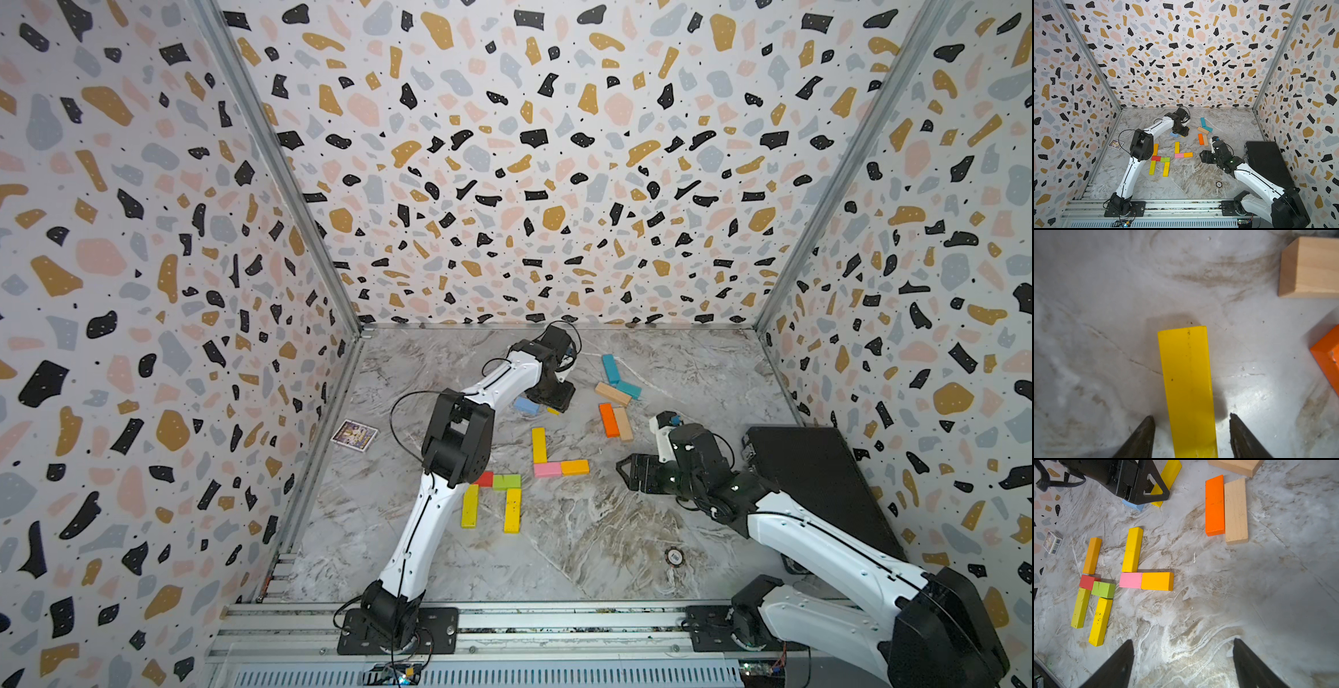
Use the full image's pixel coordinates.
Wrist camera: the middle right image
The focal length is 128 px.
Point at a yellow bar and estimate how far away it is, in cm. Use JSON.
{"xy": [1186, 378], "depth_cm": 7.5}
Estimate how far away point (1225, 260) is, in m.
0.087
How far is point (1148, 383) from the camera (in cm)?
9.3
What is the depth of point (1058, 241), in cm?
7.7
